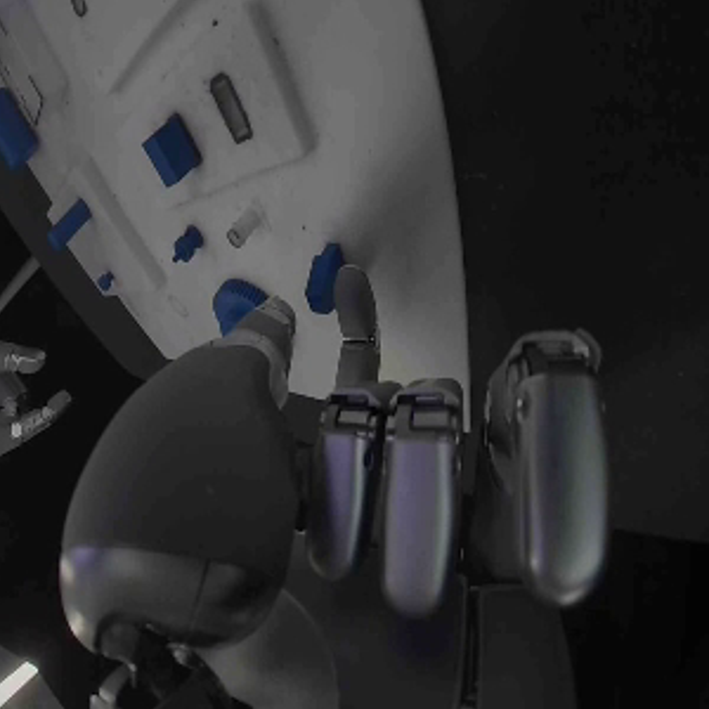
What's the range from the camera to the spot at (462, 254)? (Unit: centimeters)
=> 14.2 centimeters
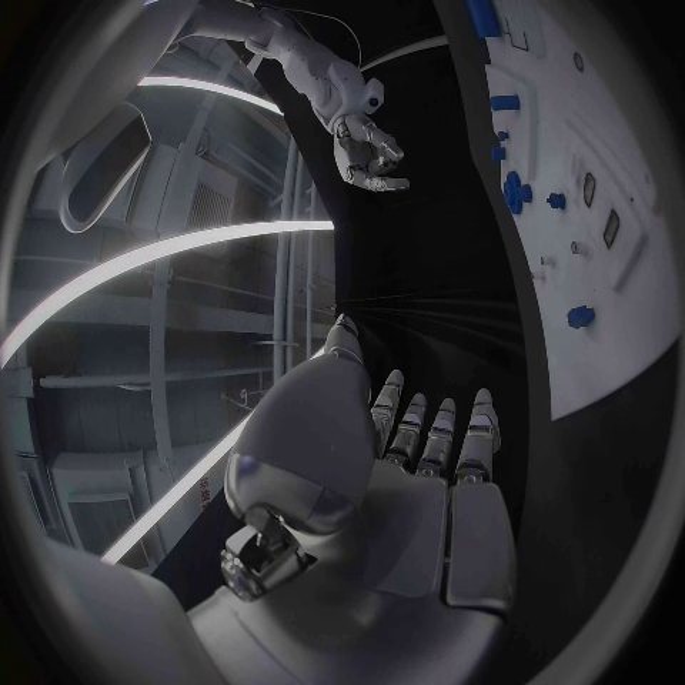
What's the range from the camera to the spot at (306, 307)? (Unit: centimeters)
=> 242.8 centimeters
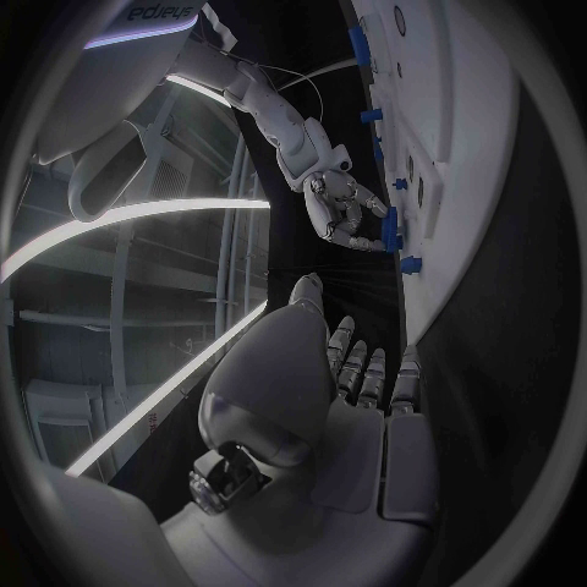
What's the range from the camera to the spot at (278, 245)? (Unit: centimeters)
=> 142.9 centimeters
